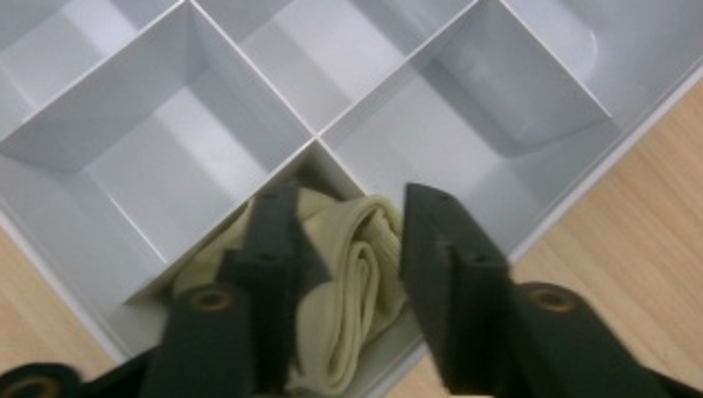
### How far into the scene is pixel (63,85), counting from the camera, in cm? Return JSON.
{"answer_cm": 19.0}

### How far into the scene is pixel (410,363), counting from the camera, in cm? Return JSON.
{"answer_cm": 12.1}

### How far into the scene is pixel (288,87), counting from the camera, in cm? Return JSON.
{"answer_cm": 20.4}

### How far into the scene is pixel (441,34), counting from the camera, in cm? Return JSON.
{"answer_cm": 16.5}

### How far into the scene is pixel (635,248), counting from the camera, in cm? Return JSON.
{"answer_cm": 22.2}

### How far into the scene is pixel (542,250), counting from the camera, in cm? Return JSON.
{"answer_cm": 21.6}

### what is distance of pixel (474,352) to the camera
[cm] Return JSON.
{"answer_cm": 7.6}

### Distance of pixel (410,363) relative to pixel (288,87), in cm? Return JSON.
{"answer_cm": 12.8}

